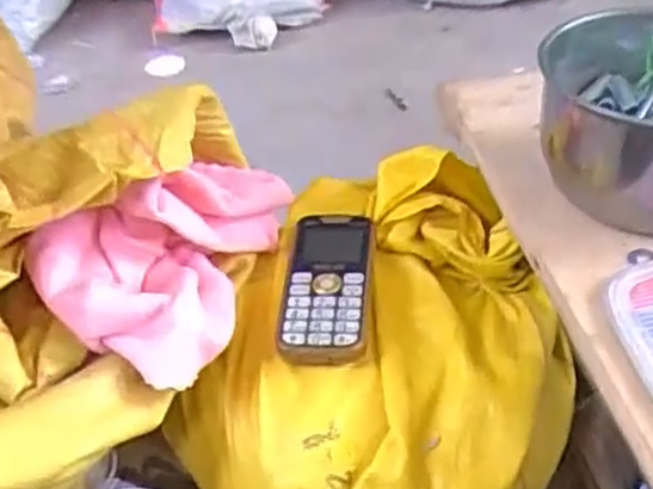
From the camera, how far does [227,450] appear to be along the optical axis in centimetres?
53.2

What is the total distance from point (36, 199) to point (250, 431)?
19.3cm

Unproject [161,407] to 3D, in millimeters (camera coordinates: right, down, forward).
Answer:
(-98, 97, 491)

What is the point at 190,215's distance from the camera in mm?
550

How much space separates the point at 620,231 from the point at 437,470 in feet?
0.62

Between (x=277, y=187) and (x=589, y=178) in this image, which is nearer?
(x=589, y=178)

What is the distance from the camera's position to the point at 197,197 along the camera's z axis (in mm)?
557

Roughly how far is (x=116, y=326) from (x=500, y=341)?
25.3 centimetres

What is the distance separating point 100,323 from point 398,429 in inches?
7.42

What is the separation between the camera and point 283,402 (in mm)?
507

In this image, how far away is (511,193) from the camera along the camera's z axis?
1.942ft

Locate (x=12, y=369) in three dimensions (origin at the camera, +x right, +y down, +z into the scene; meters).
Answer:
(-0.185, 0.075, 0.500)

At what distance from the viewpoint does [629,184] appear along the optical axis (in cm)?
50.4

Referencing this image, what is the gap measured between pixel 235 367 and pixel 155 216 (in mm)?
109

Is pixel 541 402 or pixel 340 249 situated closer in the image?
pixel 541 402

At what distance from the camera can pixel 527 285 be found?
0.59 m

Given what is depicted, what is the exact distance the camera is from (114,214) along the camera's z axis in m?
0.54

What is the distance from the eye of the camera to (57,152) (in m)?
0.54

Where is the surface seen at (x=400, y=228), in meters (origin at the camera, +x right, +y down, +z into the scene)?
(0.055, -0.012, 0.600)

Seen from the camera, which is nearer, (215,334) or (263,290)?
(215,334)

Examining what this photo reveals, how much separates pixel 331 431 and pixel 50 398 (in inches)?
6.45
